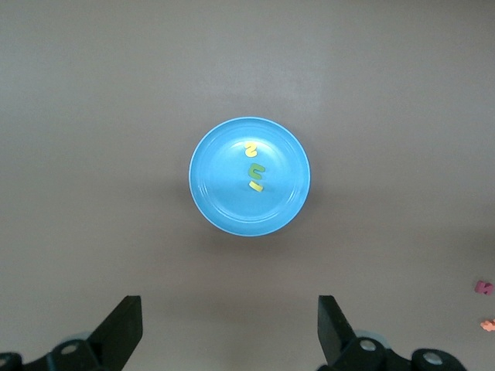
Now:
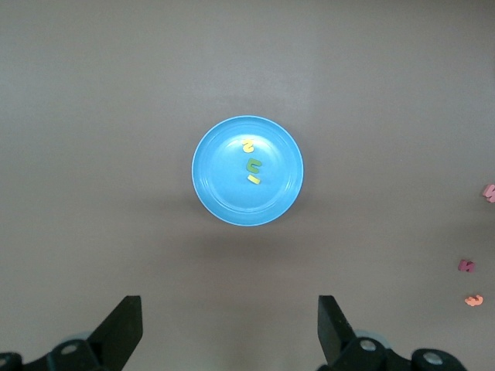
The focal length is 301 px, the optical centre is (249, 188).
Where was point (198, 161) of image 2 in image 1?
[196, 164]
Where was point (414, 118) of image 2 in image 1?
[434, 125]
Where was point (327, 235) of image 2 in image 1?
[333, 248]
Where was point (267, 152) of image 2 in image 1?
[272, 157]
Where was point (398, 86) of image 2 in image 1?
[418, 89]
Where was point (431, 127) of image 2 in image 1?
[453, 135]
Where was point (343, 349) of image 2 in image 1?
on the gripper
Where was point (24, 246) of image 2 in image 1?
[11, 247]
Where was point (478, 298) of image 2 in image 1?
[494, 323]
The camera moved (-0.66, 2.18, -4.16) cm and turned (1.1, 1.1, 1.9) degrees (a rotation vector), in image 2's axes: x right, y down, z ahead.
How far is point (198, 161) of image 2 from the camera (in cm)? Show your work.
Match in image 1: (196, 164)
Lens distortion: small
With the camera's turn undone = (196, 164) rotated by (-1.1, -1.1, -1.9) degrees = (189, 172)
Parallax in y = 172 − 161 = 11 px
Pixels from centre = 172 − 188 = -16 px
Depth = (focal length × move down − pixels from centre × move ahead) ÷ parallax = (301 × 2.18 − (-16) × (-4.16)) ÷ 11 = (656.18 − 66.56) ÷ 11 = 589.62 ÷ 11 = 53.6 cm
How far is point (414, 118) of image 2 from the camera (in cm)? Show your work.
Match in image 1: (434, 125)
Lens distortion: small
With the camera's turn undone = (434, 125) rotated by (-1.1, -1.1, -1.9) degrees = (423, 126)
Parallax in x = 423 − 414 = 9 px, too small to triangulate
Depth ≈ 54.2 cm
